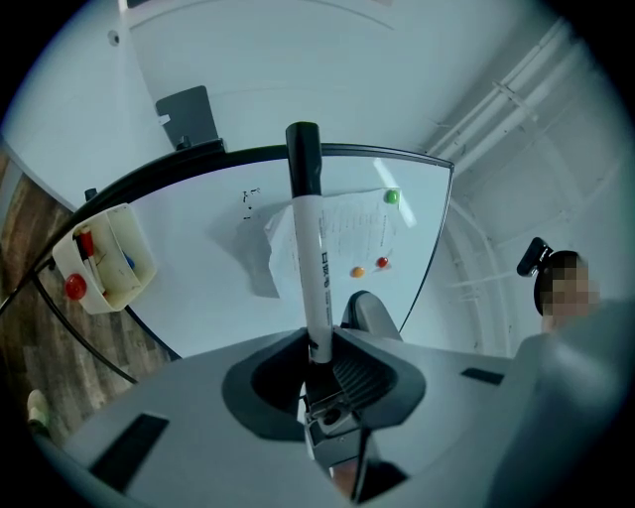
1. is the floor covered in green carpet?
no, it looks like wood.
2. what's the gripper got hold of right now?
it's holding a white marker with a black cap.
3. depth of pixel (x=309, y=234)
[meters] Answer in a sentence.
Measured from the camera, pixel (x=309, y=234) is 0.083 m away.
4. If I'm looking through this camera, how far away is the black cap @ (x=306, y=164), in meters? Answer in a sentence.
The black cap @ (x=306, y=164) sits 0.075 m from the camera.
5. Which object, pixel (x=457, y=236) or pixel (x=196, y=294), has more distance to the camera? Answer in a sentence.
Between pixel (x=196, y=294) and pixel (x=457, y=236), the one that lies farther from the camera is pixel (x=457, y=236).
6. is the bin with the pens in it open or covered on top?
it's open on top, so you can see what's inside.
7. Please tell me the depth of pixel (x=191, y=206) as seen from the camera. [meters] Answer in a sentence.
Pixel (x=191, y=206) has a depth from the camera of 0.176 m.
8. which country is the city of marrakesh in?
marrakesh is in morocco.
